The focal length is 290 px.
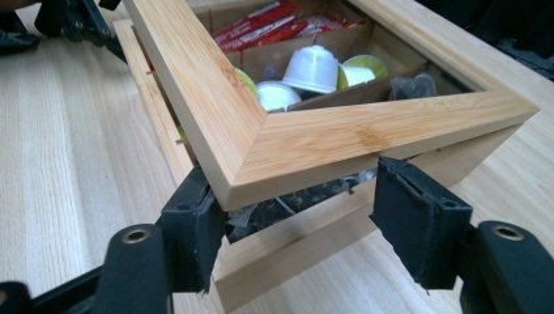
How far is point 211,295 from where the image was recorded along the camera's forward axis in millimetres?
180

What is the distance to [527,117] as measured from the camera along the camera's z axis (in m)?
0.182

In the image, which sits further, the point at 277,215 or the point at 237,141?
the point at 277,215

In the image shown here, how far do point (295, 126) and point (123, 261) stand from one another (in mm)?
62

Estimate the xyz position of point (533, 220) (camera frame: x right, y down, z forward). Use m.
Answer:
(0.215, 0.053, 0.236)

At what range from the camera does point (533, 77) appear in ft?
1.218

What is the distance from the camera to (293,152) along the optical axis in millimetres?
86

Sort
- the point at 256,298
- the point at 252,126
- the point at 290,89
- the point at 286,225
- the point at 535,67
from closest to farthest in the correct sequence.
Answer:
the point at 252,126, the point at 286,225, the point at 256,298, the point at 290,89, the point at 535,67

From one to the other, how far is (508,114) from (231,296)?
0.190 meters

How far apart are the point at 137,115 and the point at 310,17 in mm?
203

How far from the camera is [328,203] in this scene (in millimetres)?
143

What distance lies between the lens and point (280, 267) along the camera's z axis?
153 millimetres

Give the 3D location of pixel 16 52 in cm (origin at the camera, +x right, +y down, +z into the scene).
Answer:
(-28.6, -11.4, 31.0)

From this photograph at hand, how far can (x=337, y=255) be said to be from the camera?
8.01 inches

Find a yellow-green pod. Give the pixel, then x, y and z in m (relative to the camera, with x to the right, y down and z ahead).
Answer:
(362, 63), at (0.077, -0.083, 0.253)

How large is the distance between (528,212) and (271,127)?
26.9 centimetres

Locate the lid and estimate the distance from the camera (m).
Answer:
[314, 140], 0.092 m

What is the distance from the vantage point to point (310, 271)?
0.195 m

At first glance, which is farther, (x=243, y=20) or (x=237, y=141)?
(x=243, y=20)
